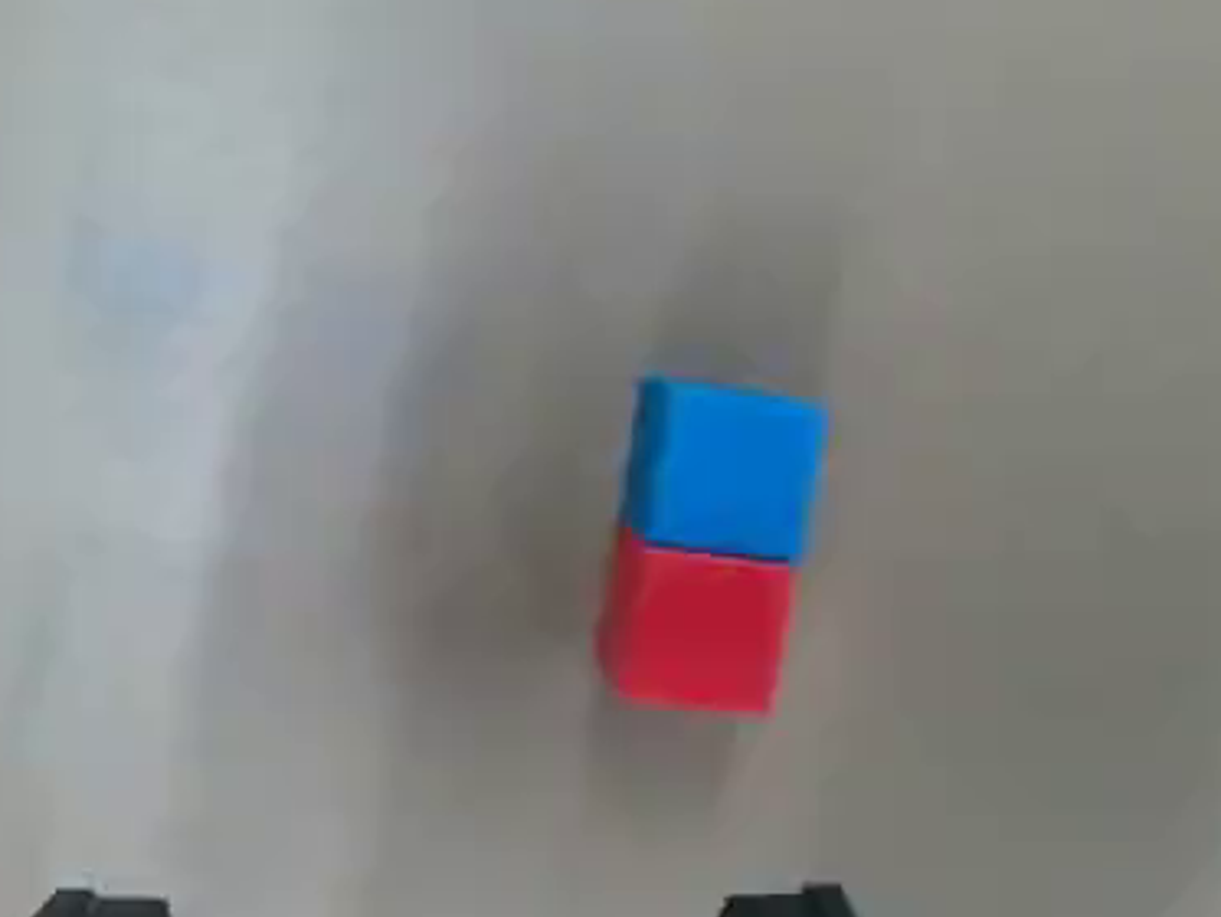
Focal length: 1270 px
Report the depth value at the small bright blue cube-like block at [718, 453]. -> 10.6 inches
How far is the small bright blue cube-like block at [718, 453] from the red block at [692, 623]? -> 1.4 inches
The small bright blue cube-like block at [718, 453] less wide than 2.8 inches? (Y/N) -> Y
